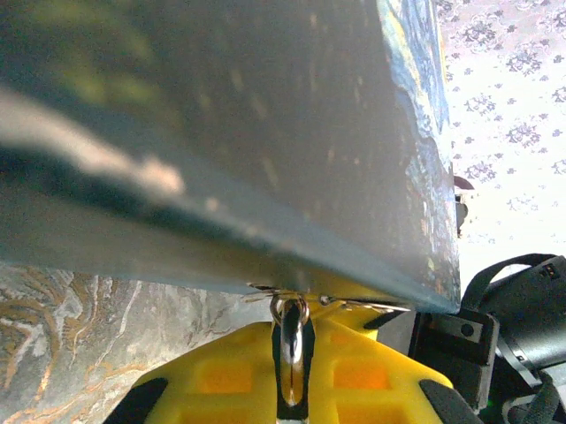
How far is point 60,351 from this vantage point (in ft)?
0.30

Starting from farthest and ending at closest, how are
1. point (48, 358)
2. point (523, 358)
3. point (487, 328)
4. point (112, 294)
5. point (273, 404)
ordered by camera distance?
1. point (523, 358)
2. point (487, 328)
3. point (112, 294)
4. point (48, 358)
5. point (273, 404)

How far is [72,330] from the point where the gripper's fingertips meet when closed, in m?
0.06

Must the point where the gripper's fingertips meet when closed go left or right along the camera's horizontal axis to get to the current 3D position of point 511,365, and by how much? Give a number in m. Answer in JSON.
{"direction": "right", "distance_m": 0.134}

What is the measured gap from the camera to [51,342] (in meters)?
0.09

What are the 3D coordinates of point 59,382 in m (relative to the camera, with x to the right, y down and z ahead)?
(-0.060, 0.045, 0.091)

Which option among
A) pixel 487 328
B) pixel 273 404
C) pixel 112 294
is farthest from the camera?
pixel 487 328

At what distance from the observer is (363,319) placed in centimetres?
14.4

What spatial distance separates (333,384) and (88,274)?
0.08 m

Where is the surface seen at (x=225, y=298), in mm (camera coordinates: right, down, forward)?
(-32, 44, 179)

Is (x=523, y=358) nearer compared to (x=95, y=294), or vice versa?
(x=95, y=294)

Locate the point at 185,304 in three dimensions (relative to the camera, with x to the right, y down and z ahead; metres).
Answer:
(-0.043, 0.039, 0.145)

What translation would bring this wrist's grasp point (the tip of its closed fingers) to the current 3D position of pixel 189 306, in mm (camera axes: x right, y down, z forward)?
(-43, 5, 55)

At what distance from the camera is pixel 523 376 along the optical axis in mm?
211

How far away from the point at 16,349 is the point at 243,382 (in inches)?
2.21

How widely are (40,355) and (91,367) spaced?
0.058 ft

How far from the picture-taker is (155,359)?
12.6 cm

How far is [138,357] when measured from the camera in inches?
4.66

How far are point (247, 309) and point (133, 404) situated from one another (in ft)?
0.49

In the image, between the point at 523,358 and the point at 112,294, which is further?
the point at 523,358

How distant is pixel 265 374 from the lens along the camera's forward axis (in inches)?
2.52

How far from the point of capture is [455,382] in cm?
16.2

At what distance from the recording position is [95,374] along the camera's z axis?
10.2cm

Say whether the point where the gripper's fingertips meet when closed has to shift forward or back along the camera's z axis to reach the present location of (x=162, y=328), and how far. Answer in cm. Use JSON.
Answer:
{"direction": "forward", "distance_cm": 3.8}

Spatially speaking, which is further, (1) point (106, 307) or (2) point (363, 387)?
(1) point (106, 307)

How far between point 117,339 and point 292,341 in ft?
0.22
